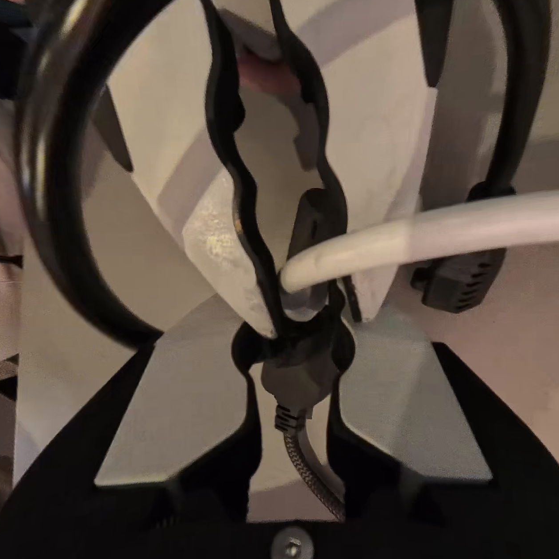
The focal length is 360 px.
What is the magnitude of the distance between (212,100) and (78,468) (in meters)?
0.080

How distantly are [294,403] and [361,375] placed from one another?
0.065m

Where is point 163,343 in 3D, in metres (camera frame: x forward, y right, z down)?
(0.097, -0.031, 0.018)

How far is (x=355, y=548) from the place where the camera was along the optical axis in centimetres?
4.7

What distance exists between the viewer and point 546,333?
172 millimetres

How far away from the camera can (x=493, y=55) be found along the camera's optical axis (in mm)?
180

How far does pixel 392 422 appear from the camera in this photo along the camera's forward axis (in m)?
0.071

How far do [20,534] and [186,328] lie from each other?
0.182 feet

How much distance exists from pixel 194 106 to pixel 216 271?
38 millimetres

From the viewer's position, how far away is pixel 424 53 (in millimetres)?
75

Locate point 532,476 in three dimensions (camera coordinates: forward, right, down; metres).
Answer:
(0.059, 0.045, 0.035)

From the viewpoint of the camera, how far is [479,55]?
7.17 inches

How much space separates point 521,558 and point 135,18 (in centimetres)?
9.7

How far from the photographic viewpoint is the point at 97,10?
0.172ft

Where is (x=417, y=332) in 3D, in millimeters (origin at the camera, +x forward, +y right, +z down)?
(97, 39, 15)

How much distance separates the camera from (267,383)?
14.0 cm

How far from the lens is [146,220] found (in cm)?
26.3
